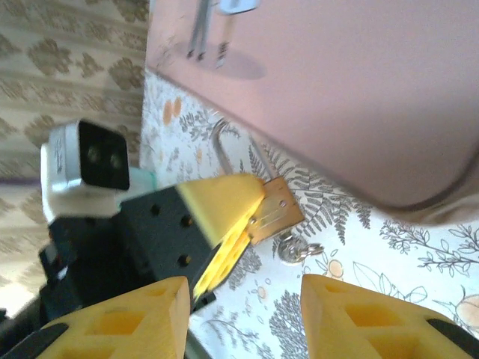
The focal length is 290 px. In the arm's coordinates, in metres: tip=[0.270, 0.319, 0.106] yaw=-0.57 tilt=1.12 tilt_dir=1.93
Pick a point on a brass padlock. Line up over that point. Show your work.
Brass padlock: pixel (278, 213)
Where the gripper would land: (407, 262)
Error right in the picture ≈ -0.032 m
Error up in the picture ≈ 0.026 m
Picture right, in the arm's axes = (cos(yaw), sin(yaw)) = (cos(-0.57), sin(-0.57)) = (0.842, -0.540)
Picture up, in the arm's axes = (-sin(yaw), cos(yaw)) = (0.540, 0.842)
Move = error right · picture right + error up · picture up = -0.032 · (0.842, -0.540) + 0.026 · (0.540, 0.842) = (-0.013, 0.039) m
Goal = tip + move = (0.270, 0.319) + (-0.013, 0.039) = (0.257, 0.358) m
Length of the move = √((-0.013)² + 0.039²) = 0.041 m
Lined up to begin with (within 0.02 m)? 0.041 ≥ 0.02, so no
